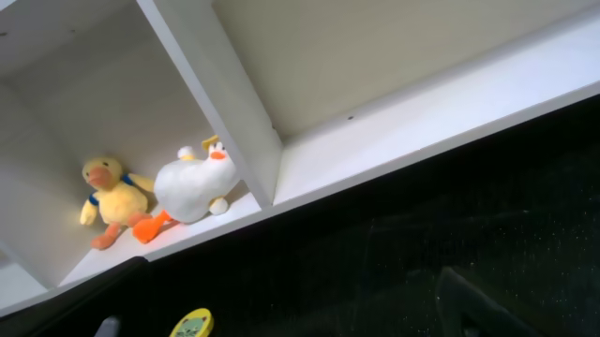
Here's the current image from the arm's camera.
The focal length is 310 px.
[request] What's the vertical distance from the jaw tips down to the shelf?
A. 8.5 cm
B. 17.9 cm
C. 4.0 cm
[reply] A
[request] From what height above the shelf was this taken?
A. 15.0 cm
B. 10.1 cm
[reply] A
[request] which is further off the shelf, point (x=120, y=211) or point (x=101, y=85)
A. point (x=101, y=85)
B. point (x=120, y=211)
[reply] A
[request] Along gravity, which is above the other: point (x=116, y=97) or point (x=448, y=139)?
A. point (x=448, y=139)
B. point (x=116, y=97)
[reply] B
